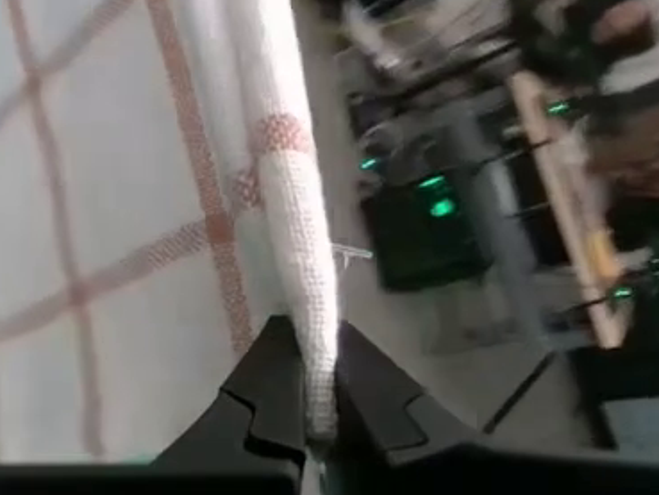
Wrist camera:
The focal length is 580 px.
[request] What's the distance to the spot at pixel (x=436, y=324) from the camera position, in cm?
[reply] 337.3cm
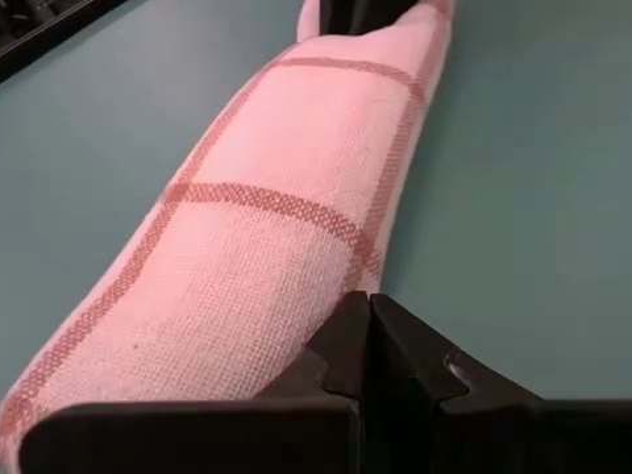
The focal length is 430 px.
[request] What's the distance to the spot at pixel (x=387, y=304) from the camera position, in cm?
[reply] 9.6cm
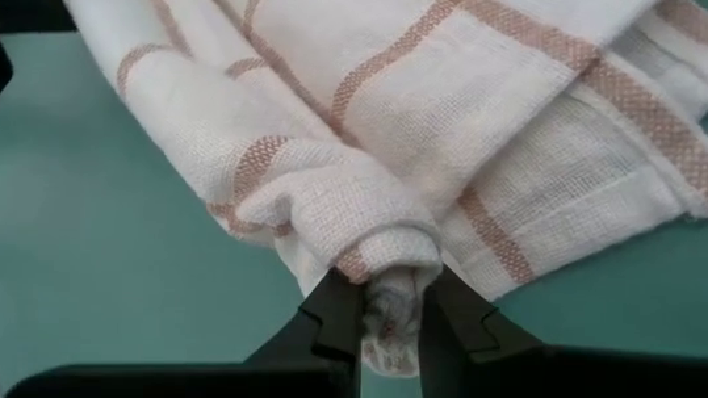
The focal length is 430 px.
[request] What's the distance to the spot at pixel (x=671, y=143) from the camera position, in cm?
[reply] 10.0cm
